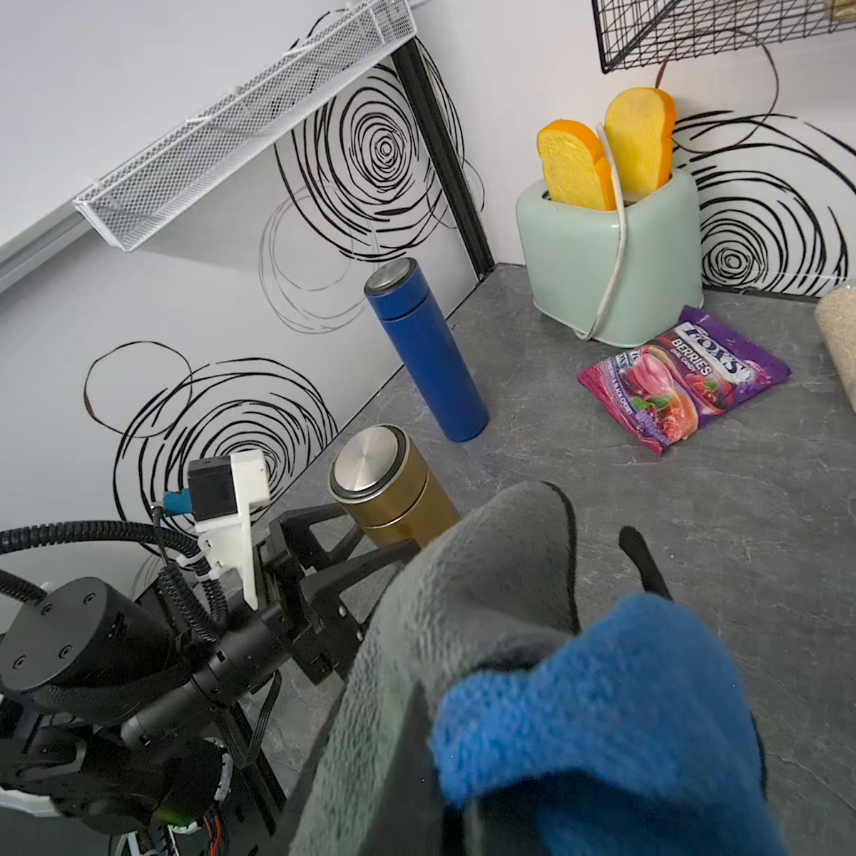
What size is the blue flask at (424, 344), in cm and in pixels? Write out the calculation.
Real size: about 22.5 cm
Edge pixels: (384, 265), (471, 438)
Size in the image = sqrt((471 - 384)^2 + (438 - 265)^2) = 194 px
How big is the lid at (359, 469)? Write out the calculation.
Real size: about 6.2 cm
Edge pixels: (335, 494), (399, 431)
Size in the image = sqrt((399 - 335)^2 + (494 - 431)^2) = 90 px
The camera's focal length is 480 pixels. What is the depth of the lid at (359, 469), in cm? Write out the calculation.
Depth = focal length * real size / size in the image = 480 * 6.2 / 90 = 33.1 cm
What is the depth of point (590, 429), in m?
0.552
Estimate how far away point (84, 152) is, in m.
0.510
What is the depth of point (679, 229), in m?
0.506
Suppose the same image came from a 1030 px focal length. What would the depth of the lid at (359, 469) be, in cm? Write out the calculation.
Depth = focal length * real size / size in the image = 1030 * 6.2 / 90 = 71.0 cm
